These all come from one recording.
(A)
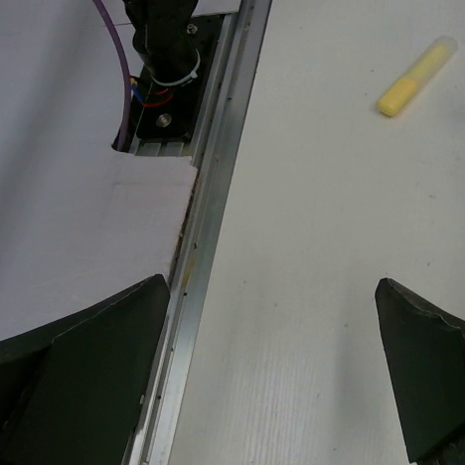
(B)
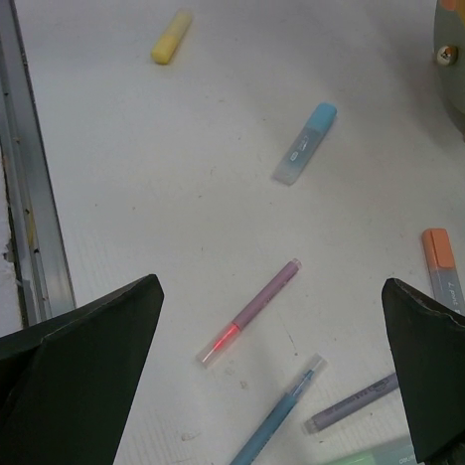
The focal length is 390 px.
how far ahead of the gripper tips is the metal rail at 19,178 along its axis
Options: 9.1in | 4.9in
9.1in
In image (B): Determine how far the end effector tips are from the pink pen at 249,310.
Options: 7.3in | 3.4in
7.3in
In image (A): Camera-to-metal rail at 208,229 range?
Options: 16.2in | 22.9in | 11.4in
16.2in
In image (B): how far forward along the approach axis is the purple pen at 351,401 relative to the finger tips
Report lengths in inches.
0.5in.
